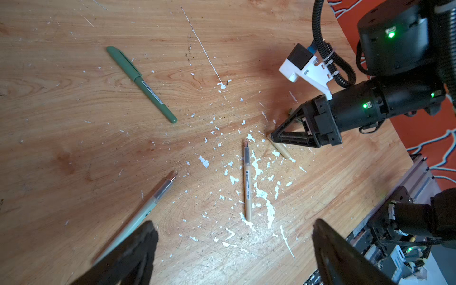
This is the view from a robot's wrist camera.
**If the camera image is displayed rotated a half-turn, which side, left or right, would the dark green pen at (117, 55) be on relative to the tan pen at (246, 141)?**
right

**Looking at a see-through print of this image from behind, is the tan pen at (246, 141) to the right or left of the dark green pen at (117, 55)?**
left

